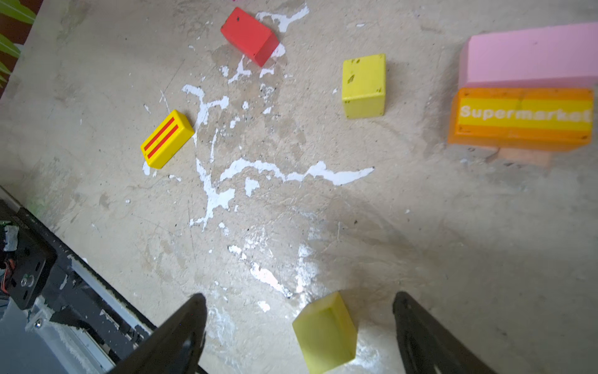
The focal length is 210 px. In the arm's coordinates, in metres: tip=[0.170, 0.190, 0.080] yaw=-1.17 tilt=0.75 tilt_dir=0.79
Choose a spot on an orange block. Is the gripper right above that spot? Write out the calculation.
Orange block: at (530, 118)
Spot straight below the gripper: (327, 276)
Error right in the image: about 0.119 m
Error up in the image: about 0.085 m
Image right, in the arm's axes = (cos(yaw), sin(yaw)) = (cos(-1.17), sin(-1.17)) = (0.390, -0.921)
Image up, in the arm's axes = (-sin(yaw), cos(yaw)) = (0.921, 0.390)
Move = error right * image right + error up * image up = 0.119 * (0.390, -0.921) + 0.085 * (0.921, 0.390) = (0.125, -0.076) m
Goal = tip + move = (0.170, 0.190) + (0.125, -0.076) = (0.295, 0.114) m
Distance to move = sqrt(0.125^2 + (-0.076)^2) = 0.146 m
Lined up (within 0.02 m)? 0.146 >= 0.02, so no
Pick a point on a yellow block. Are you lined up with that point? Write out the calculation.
Yellow block: at (364, 70)
Spot straight below the gripper: (327, 276)
Error right in the image: about 0.037 m
Error up in the image: about 0.133 m
Image right, in the arm's axes = (cos(yaw), sin(yaw)) = (cos(-1.17), sin(-1.17)) = (0.390, -0.921)
Image up, in the arm's axes = (-sin(yaw), cos(yaw)) = (0.921, 0.390)
Move = error right * image right + error up * image up = 0.037 * (0.390, -0.921) + 0.133 * (0.921, 0.390) = (0.137, 0.018) m
Goal = tip + move = (0.170, 0.190) + (0.137, 0.018) = (0.307, 0.208) m
Distance to move = sqrt(0.137^2 + 0.018^2) = 0.138 m
Lined up (within 0.02 m)? 0.138 >= 0.02, so no
